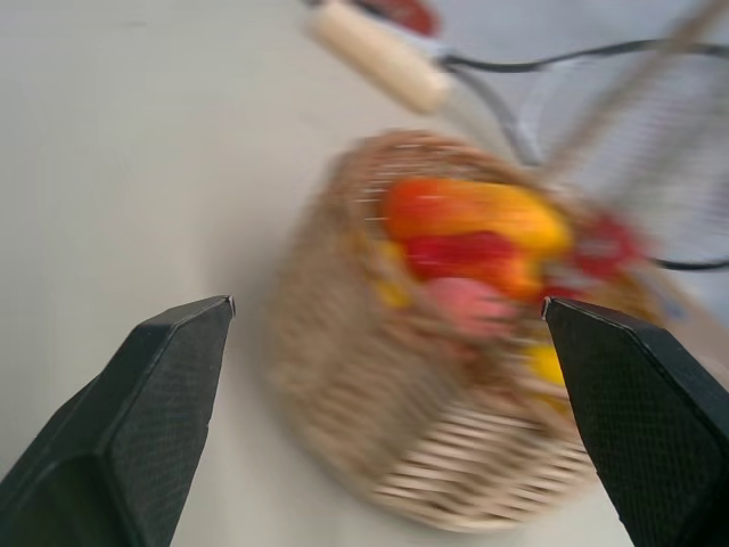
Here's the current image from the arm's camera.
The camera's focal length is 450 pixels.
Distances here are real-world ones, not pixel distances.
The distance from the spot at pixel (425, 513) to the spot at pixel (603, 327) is 13.6 cm.
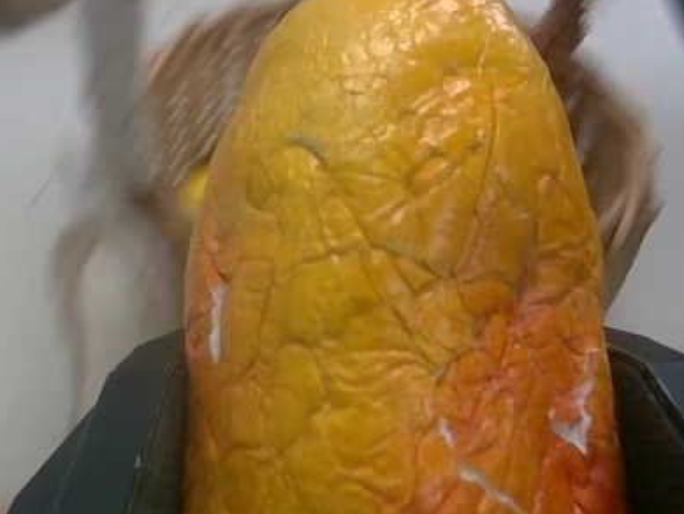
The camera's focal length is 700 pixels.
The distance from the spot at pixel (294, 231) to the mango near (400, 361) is 1.7 cm.
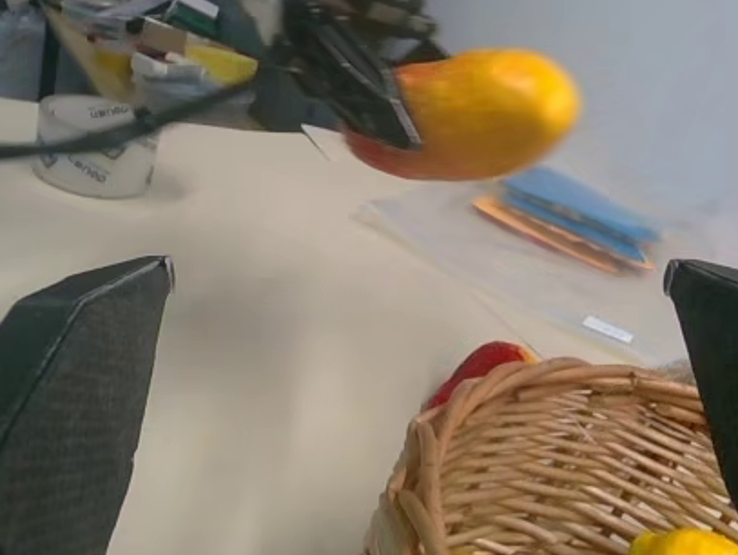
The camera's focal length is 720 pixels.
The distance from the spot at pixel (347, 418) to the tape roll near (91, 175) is 24.8 cm.
